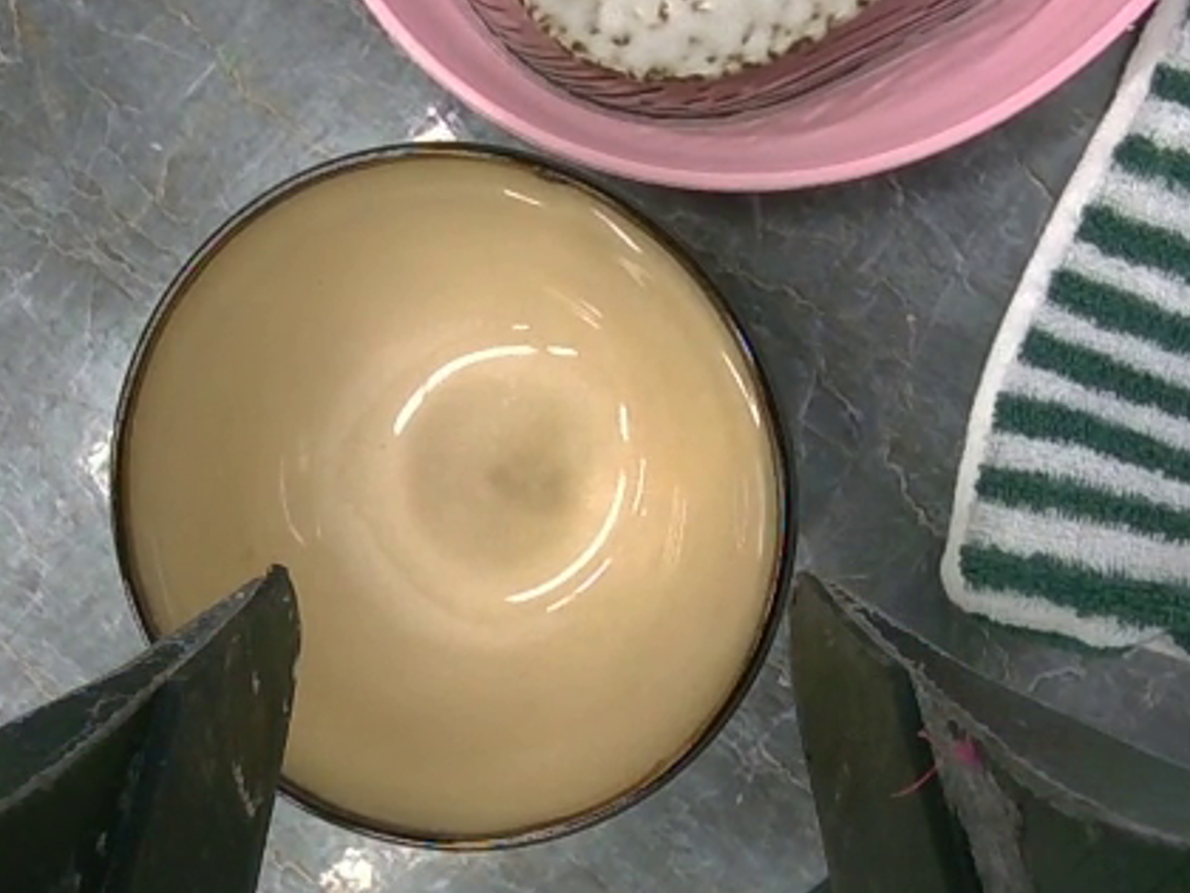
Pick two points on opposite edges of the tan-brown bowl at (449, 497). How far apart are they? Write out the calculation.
Real size ≈ 12.9 cm
Edges: (225, 224), (694, 759)
Size in the image = √((694 - 225)² + (759 - 224)²) = 711 px
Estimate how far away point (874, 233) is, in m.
0.248
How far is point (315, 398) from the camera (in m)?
0.243
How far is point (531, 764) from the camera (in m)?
0.216
